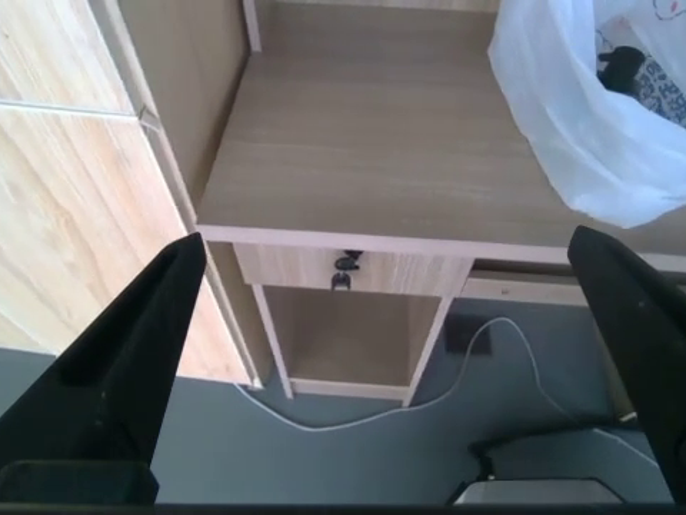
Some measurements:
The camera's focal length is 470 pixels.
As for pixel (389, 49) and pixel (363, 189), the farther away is pixel (389, 49).
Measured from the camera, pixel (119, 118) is 426 mm away.
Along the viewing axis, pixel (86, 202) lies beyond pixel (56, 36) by 169 mm.
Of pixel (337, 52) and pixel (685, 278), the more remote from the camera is pixel (337, 52).
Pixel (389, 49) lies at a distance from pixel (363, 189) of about 274 mm.
